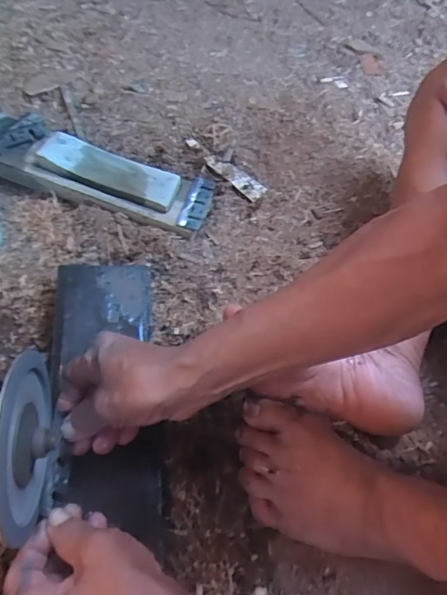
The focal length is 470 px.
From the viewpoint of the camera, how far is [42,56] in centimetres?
76.0

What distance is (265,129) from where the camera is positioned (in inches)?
27.98

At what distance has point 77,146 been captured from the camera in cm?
58.1

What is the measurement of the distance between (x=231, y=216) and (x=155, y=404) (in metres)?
0.336

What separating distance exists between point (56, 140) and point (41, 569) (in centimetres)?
46.6

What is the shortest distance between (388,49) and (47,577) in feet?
3.034

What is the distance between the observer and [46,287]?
0.527 meters

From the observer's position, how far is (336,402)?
0.466 m

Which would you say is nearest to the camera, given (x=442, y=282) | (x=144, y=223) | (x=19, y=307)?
(x=442, y=282)

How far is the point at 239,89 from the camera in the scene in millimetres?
764

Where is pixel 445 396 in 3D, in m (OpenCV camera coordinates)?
(0.247, 0.109, 0.534)

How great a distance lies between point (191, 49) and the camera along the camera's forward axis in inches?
31.89

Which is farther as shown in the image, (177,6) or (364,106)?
(177,6)

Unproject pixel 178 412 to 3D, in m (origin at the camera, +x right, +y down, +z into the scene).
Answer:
(-0.035, 0.089, 0.365)

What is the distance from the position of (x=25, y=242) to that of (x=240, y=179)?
0.291 metres

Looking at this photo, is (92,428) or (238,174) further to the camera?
(238,174)

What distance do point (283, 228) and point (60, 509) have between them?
41.3 centimetres

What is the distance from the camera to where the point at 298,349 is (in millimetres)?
341

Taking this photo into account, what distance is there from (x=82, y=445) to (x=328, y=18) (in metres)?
0.871

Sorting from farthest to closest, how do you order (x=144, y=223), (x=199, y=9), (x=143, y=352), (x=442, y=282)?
(x=199, y=9) > (x=144, y=223) > (x=143, y=352) > (x=442, y=282)

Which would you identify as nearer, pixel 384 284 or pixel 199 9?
pixel 384 284

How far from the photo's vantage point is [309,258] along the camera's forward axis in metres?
0.587

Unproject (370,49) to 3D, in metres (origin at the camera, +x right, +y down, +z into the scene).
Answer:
(0.265, -0.447, 0.836)
